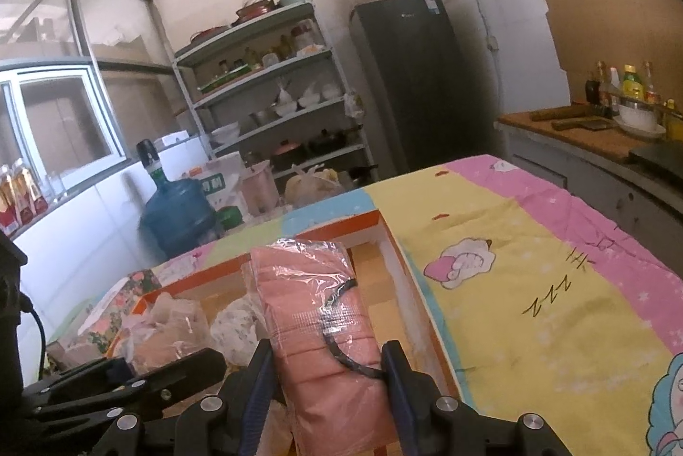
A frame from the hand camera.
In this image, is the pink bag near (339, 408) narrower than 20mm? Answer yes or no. no
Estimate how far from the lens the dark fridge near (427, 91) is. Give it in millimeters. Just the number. 1430
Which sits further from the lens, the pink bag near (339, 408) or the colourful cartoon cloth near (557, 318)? colourful cartoon cloth
